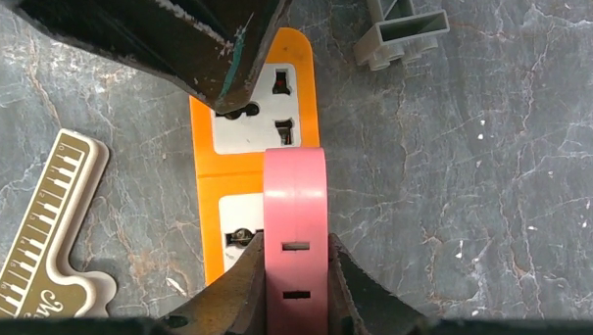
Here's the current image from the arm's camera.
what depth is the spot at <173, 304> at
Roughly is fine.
Roughly 7 in.

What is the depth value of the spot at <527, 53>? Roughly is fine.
It's roughly 9 in from the lens.

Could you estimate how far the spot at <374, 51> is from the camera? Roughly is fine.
7 in, roughly.

